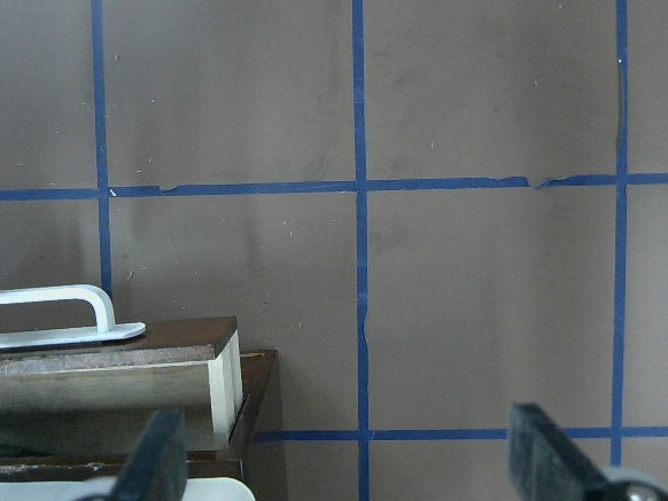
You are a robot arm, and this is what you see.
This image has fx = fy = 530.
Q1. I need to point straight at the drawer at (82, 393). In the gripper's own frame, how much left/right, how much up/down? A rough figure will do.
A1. Left by 17cm / down by 9cm.

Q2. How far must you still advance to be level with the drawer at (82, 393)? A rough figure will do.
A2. 22cm.

